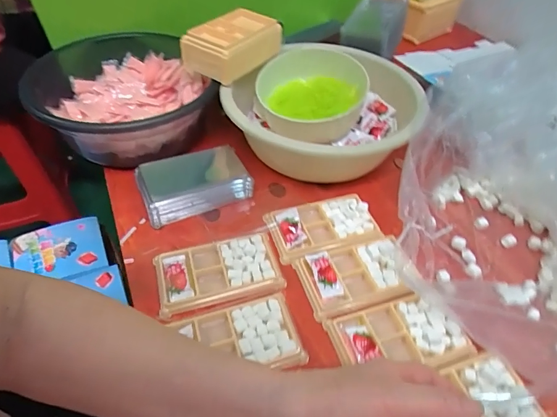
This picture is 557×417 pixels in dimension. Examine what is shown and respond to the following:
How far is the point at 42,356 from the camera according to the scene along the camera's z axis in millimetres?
260

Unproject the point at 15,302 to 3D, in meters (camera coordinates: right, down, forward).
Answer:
(-0.183, 0.065, 0.267)

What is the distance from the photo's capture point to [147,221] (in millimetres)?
496

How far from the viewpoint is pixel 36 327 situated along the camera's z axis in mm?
265

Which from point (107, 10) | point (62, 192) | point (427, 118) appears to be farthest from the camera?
point (62, 192)

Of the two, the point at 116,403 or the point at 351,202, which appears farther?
the point at 351,202

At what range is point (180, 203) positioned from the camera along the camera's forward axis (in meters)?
0.496

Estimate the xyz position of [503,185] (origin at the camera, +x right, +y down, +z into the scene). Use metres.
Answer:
(0.308, -0.032, 0.527)

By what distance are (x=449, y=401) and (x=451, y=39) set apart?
977 mm

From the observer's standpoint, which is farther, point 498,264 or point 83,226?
point 83,226

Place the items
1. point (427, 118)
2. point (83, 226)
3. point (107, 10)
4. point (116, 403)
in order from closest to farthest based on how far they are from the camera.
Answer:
point (116, 403)
point (427, 118)
point (107, 10)
point (83, 226)

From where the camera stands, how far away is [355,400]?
23.2 centimetres

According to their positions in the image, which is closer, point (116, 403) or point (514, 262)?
point (116, 403)

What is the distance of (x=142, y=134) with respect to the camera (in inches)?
20.26

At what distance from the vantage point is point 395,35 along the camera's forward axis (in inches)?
28.83

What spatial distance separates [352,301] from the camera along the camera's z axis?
16.37 inches

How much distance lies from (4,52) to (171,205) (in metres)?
0.816

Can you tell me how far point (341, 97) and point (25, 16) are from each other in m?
1.142

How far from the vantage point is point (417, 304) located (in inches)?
16.50

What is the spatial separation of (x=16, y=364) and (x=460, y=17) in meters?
1.159

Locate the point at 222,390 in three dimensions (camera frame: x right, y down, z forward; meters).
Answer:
(-0.035, 0.116, 0.244)

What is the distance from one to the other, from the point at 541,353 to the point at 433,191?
22.4 centimetres

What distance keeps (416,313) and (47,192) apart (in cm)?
113.1
